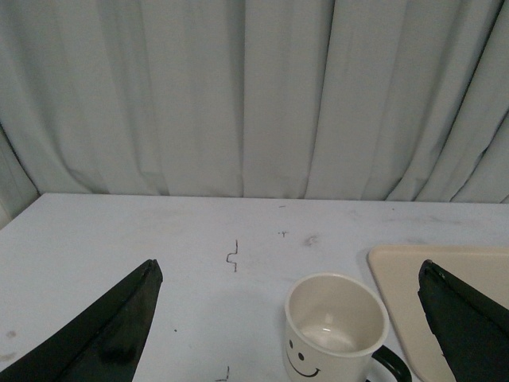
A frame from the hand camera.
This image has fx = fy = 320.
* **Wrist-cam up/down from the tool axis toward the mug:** down
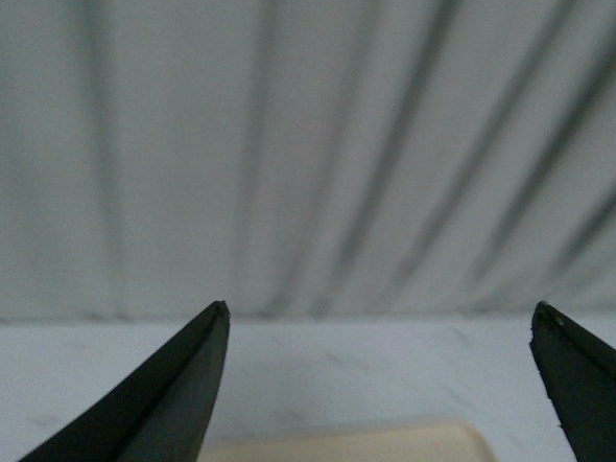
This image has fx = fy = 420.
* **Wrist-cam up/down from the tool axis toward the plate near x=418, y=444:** down
